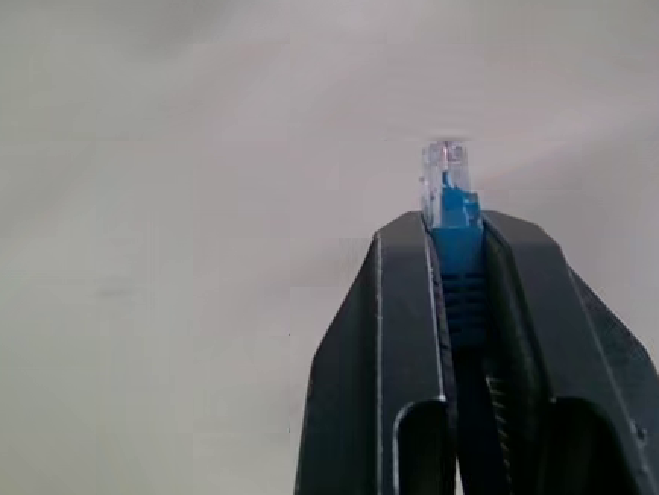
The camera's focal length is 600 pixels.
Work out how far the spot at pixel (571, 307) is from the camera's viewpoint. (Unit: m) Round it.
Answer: ~0.07 m
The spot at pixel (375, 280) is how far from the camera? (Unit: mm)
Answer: ~73 mm
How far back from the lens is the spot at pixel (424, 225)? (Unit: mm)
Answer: ~86 mm
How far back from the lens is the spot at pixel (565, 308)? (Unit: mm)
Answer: ~66 mm
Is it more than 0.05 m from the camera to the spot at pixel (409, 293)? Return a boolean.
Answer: true
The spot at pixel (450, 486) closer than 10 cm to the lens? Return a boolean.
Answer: true
